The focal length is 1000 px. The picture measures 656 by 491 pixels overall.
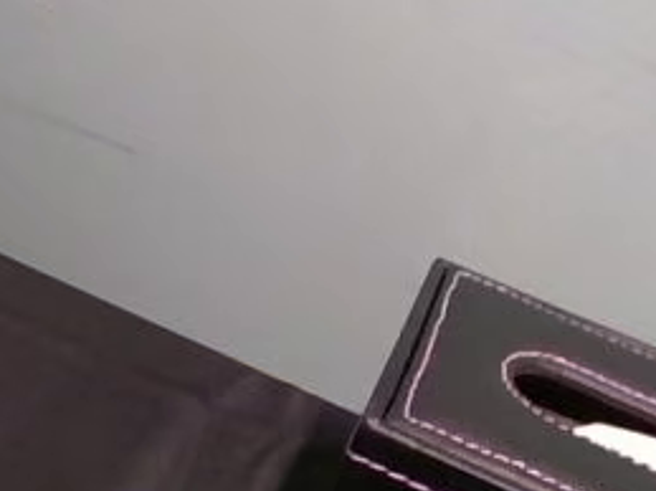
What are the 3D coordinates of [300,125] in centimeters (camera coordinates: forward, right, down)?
(69.6, -2.1, -8.2)

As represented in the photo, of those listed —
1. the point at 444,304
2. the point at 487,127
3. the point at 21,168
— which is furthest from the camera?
the point at 21,168

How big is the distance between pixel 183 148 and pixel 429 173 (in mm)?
175

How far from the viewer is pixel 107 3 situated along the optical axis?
0.696 meters

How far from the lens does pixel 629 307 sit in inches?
27.28

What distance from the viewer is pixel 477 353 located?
29.8 cm

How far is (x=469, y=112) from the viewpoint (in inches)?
26.47

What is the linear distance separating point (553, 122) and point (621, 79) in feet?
0.156

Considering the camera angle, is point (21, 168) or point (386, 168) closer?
point (386, 168)

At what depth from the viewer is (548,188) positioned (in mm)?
678

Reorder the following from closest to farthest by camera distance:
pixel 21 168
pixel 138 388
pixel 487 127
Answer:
pixel 138 388 → pixel 487 127 → pixel 21 168

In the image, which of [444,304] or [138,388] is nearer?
[444,304]

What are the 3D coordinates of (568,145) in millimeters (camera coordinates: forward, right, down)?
(667, 152, -63)

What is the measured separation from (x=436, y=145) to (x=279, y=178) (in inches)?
4.38

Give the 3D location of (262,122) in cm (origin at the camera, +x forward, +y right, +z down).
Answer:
(70.1, -4.7, -8.5)

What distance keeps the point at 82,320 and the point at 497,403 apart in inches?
8.17

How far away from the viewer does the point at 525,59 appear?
0.655 meters

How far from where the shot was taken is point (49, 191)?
0.751 m

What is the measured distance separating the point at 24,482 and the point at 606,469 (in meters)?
0.181

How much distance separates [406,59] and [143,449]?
1.270ft

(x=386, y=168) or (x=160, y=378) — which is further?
(x=386, y=168)

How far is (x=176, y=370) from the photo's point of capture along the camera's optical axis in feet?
1.343

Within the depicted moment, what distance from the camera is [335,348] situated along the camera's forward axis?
2.442ft
